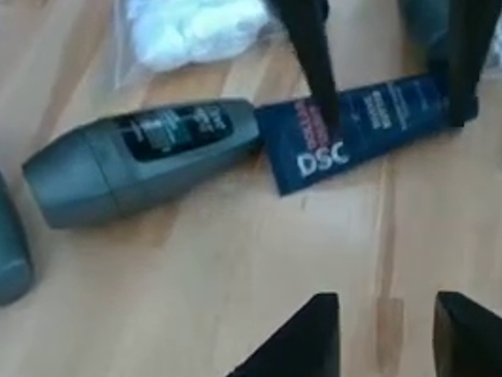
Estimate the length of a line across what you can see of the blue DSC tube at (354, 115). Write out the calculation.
Real size ≈ 3.6 cm
Edges: (349, 90), (364, 162)
Apparent size = √((364 − 349)² + (162 − 90)²) = 74 px
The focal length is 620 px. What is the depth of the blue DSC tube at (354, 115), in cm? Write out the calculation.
Distance = focal length × real size / apparent size = 620 × 3.6 / 74 = 30.2 cm
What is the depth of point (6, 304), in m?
0.27
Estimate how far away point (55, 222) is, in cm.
26.8
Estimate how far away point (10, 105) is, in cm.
34.9
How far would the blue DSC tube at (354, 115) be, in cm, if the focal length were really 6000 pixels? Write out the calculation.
Distance = focal length × real size / apparent size = 6000 × 3.6 / 74 = 291.9 cm
